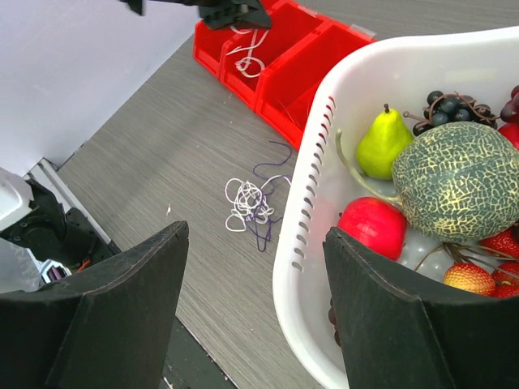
<question>Nudging the pear so it sits further from the image's vertical centre line means moving it which way, left or right?</question>
<answer>right</answer>
<question>Trimming a strip off just one side edge, which side, left or right, would you crop to cut out the melon but keep the red apple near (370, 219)?</question>
<answer>right</answer>
<question>To push the melon off the farther of the photo's left and right edges, which side of it do I poke, right or left?</question>
<answer>right</answer>
<question>If the arm jogs its gripper a bit to the left in the camera image, does that move it away from or toward the red apple?</question>
<answer>away from</answer>
